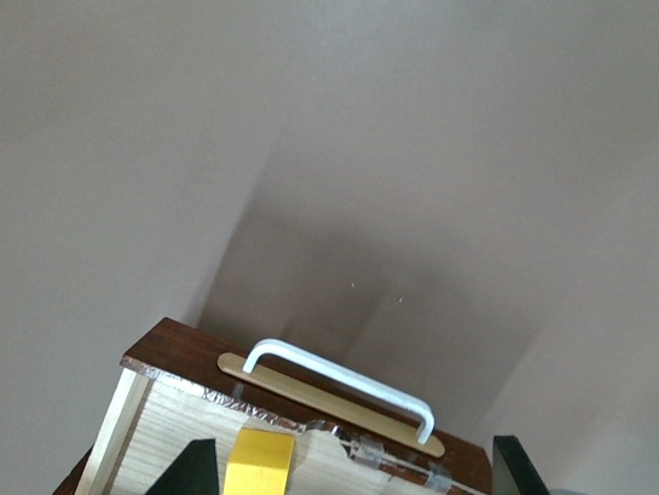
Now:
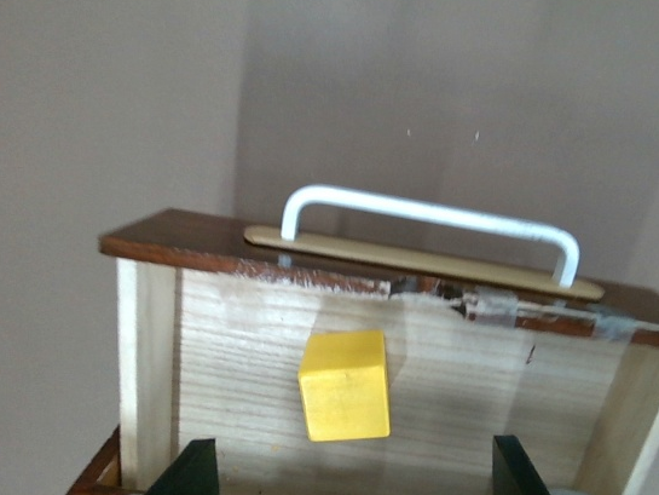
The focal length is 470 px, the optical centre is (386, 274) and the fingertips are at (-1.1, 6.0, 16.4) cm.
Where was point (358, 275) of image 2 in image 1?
[287, 416]
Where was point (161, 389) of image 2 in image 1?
[117, 444]
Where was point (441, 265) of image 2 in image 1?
[345, 409]
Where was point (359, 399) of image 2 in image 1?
[265, 488]
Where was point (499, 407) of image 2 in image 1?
out of view
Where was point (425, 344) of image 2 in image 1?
[321, 452]
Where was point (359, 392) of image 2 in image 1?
[266, 484]
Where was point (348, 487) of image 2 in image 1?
out of view
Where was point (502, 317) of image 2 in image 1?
[371, 462]
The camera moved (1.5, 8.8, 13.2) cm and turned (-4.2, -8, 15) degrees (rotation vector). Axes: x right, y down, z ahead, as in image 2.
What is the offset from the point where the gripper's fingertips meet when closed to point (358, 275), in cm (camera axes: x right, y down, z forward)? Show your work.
Match in image 1: (287, 416)
Lens distortion: small
With the camera's turn undone = (287, 416) rotated by (4.2, 8, -15) degrees = (389, 389)
Shift in y = 389 - 275 = 114 px
Pixels from centre = 389 - 274 = 115 px
Depth = (focal length * move down - pixels from centre * move ahead) / shift = (470 * 8.8 - 115 * 13.2) / 114 = (4136 - 1518) / 114 = 2618 / 114 = 23.0 cm
Right of the camera = (x - centre x) * depth / focal length = (358 - 386) * 23.0 / 470 = -1.4 cm
Down from the camera = (y - centre y) * depth / focal length = (275 - 274) * 23.0 / 470 = 0.0 cm
From the fingertips = (right, down, depth) - fingertips = (-1.4, 0.0, 23.0) - (-1.1, 6.0, 16.4) = (-0.3, -6.0, 6.6) cm
Is that point where the fingertips would close? no
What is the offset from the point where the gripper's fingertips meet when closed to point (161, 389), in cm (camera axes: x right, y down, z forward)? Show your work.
Match in image 1: (117, 444)
Lens distortion: small
With the camera's turn undone = (117, 444) rotated by (4.2, 8, -15) degrees = (246, 447)
Shift in x = 246 - 161 = 85 px
Pixels from centre = 246 - 386 = -140 px
Depth = (focal length * move right - pixels from centre * move ahead) / shift = (470 * 1.5 - (-140) * 13.2) / 85 = (705 - (-1848)) / 85 = 2553 / 85 = 30.0 cm
Right of the camera: about -14.6 cm
Down from the camera: about 7.4 cm
From the fingertips = (right, down, depth) - fingertips = (-14.6, 7.4, 30.0) - (-1.1, 6.0, 16.4) = (-13.5, 1.4, 13.6) cm
Is that point where the fingertips would close? no
